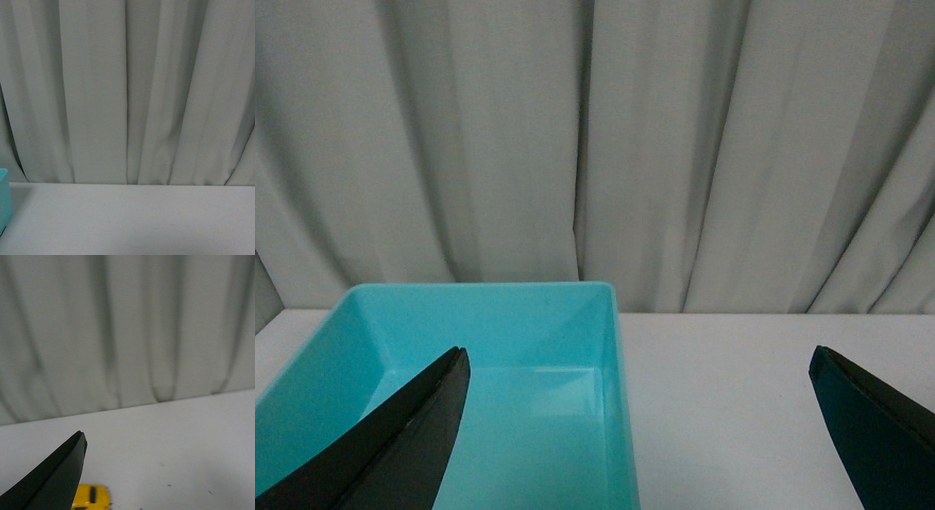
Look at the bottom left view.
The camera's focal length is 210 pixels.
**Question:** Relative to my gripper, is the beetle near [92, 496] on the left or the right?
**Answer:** left

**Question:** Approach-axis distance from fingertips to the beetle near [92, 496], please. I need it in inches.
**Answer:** Something like 4.7 inches.

